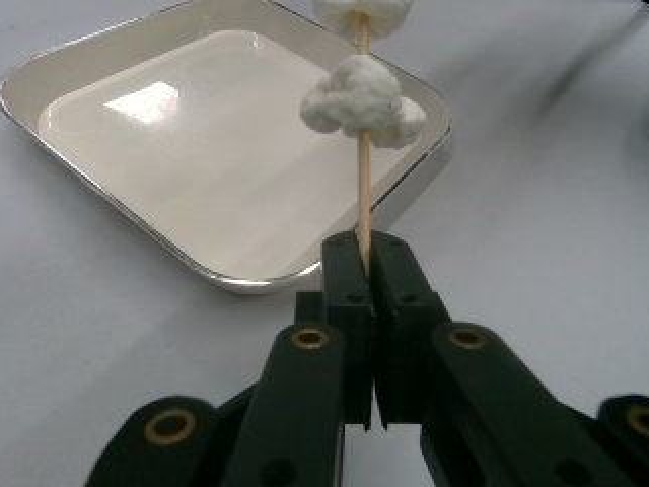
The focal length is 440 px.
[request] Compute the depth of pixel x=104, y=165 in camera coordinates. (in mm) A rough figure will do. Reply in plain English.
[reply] That's 173 mm.
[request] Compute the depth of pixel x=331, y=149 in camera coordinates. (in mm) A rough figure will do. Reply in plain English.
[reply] That's 202 mm.
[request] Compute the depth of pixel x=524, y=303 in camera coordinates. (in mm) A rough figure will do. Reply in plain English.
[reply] That's 171 mm.
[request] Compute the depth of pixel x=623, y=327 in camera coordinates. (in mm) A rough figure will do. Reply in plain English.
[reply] That's 172 mm.
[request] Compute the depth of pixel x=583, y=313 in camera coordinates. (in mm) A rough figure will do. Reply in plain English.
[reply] That's 172 mm.
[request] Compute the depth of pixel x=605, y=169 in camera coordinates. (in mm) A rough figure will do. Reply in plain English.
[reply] That's 234 mm.
